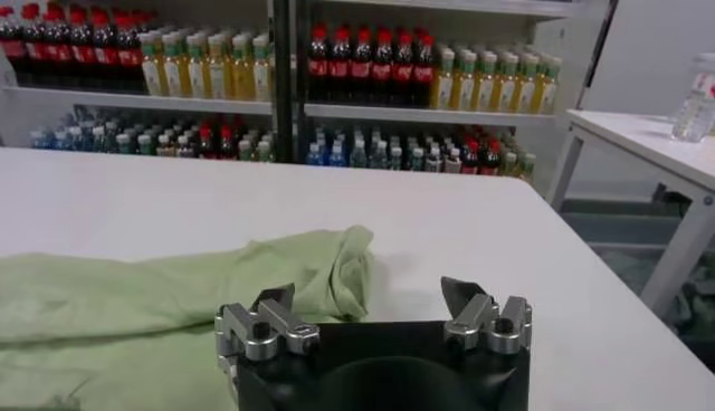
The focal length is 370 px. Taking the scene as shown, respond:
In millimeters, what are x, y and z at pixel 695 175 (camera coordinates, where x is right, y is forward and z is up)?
(659, 725, 67)

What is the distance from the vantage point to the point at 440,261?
404 millimetres

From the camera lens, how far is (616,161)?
2080mm

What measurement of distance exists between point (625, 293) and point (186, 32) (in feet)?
4.614

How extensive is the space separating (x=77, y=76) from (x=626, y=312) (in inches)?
62.32

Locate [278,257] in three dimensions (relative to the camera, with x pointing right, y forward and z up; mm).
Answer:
(-86, 383, -49)

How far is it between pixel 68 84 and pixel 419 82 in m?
1.179

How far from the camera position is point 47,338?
0.283 m

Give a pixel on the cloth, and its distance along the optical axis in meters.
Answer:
(168,302), 0.323 meters

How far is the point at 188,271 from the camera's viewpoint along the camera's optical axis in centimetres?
36.1

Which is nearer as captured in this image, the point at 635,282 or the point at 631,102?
the point at 635,282

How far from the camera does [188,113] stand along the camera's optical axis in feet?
4.897

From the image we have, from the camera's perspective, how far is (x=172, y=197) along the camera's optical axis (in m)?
0.487

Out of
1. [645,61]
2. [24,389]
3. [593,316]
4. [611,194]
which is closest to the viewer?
[24,389]

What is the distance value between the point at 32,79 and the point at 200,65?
565mm

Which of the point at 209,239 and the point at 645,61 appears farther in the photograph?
the point at 645,61

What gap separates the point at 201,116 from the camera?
58.18 inches

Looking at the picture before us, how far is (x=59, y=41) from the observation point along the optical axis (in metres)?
1.167
